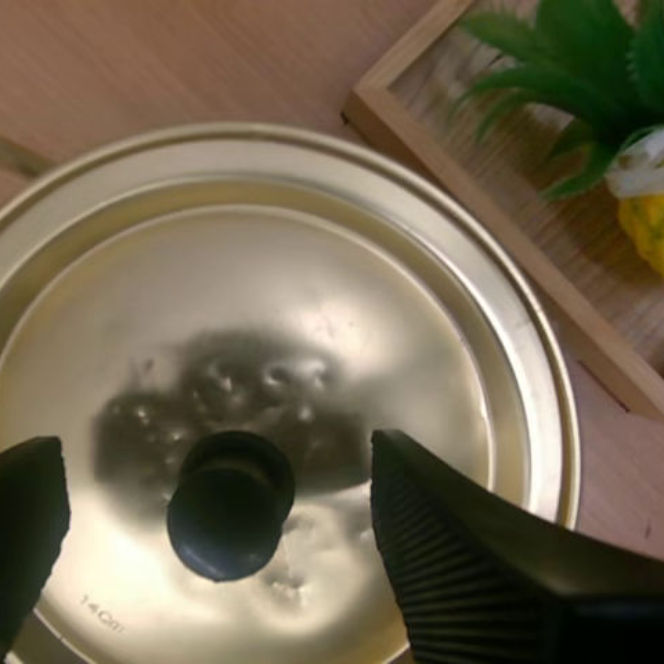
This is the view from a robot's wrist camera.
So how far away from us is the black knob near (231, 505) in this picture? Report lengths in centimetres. 10.6 cm.
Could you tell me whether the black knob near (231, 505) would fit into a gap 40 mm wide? Yes.
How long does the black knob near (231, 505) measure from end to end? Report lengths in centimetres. 3.3 cm.
